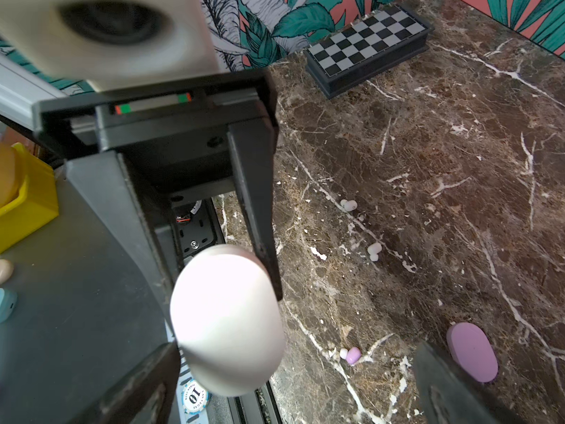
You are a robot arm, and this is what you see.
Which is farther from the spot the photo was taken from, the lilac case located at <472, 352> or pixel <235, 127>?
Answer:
lilac case located at <472, 352>
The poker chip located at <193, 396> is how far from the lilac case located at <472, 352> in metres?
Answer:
0.362
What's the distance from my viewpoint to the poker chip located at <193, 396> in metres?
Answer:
0.327
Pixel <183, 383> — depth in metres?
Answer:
0.343
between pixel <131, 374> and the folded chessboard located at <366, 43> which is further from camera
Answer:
folded chessboard located at <366, 43>
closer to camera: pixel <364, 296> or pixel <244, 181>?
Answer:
pixel <244, 181>
